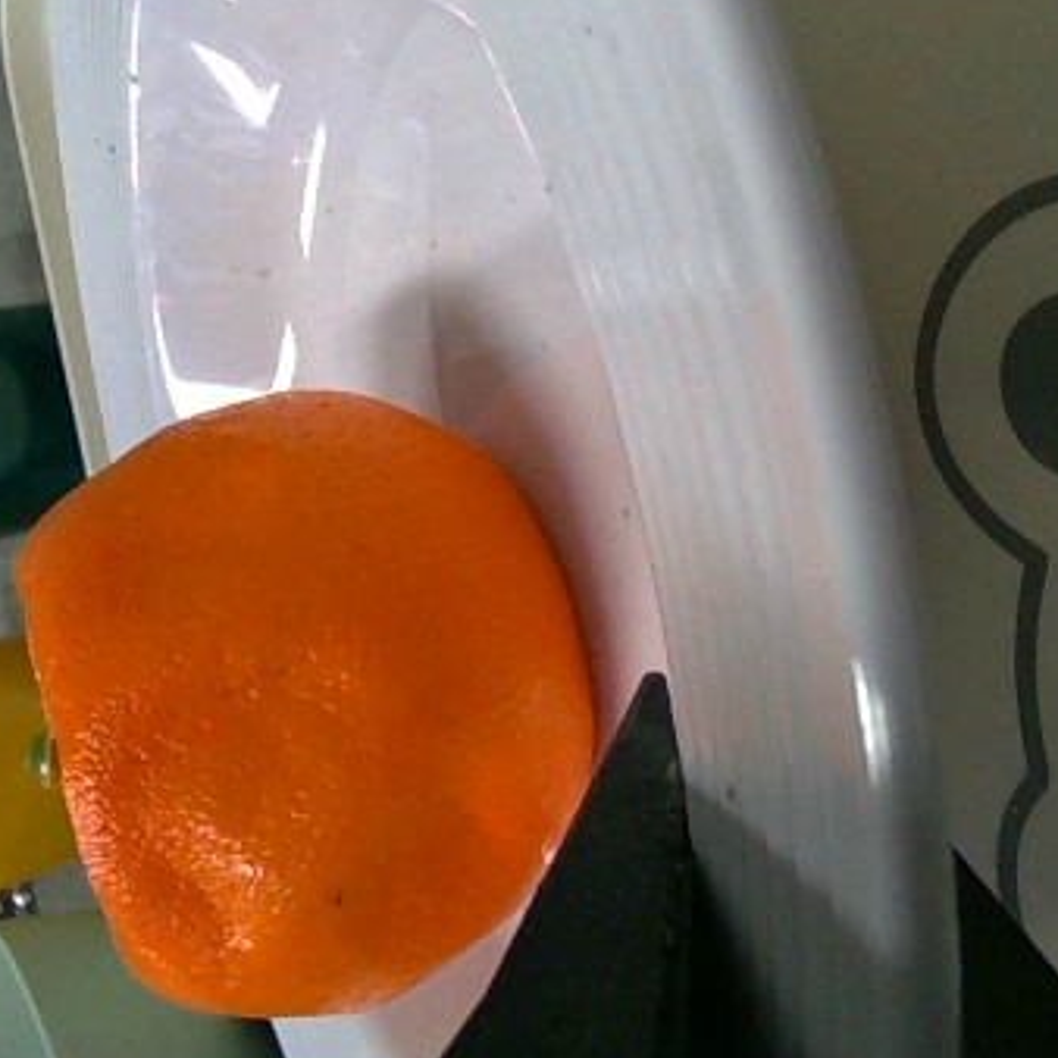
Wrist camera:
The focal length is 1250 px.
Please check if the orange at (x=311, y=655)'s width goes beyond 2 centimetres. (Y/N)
Y
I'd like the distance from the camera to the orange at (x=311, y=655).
12.3 centimetres
